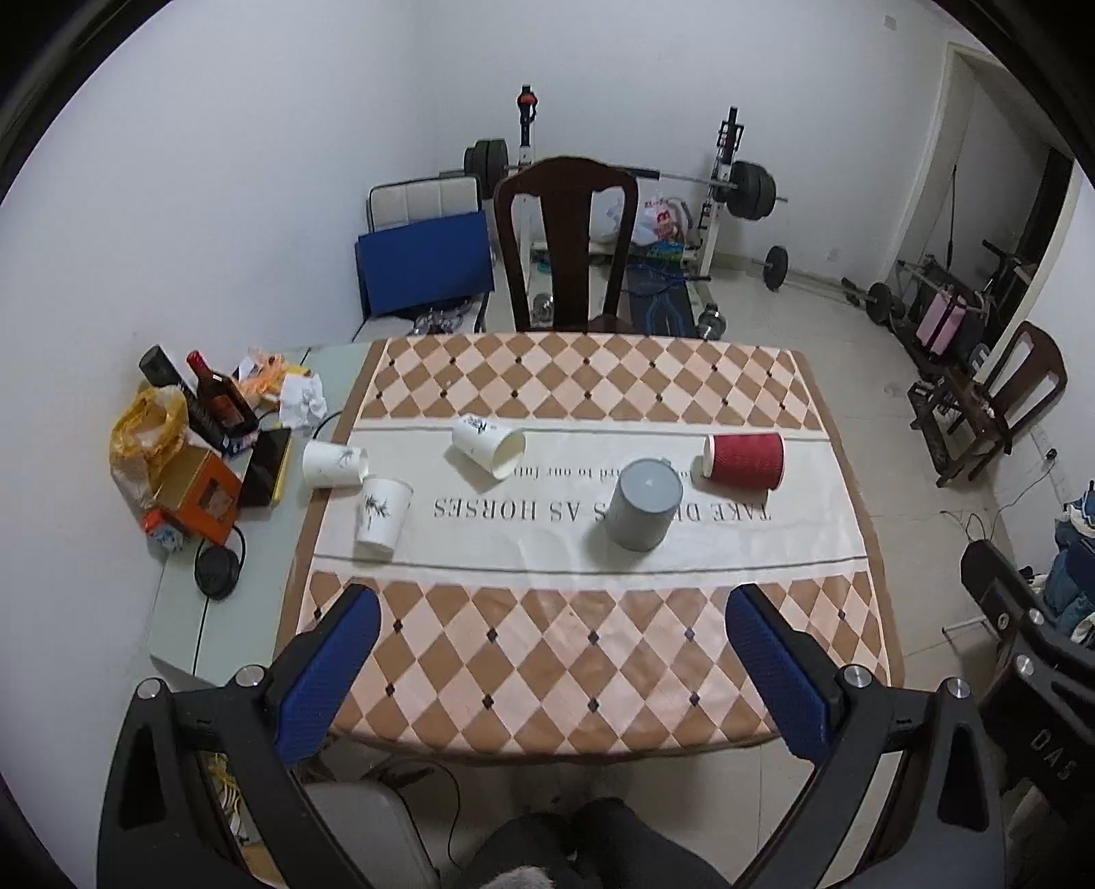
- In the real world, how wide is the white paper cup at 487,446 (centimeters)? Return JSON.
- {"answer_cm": 6.3}
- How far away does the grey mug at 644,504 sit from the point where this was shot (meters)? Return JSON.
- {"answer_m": 0.462}
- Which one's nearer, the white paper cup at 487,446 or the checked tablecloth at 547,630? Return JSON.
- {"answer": "checked tablecloth"}
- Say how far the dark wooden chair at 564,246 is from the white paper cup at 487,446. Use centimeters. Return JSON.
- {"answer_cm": 84.1}
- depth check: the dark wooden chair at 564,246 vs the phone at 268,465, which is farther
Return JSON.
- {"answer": "dark wooden chair"}
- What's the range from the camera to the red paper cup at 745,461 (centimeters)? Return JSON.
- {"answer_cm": 53.9}
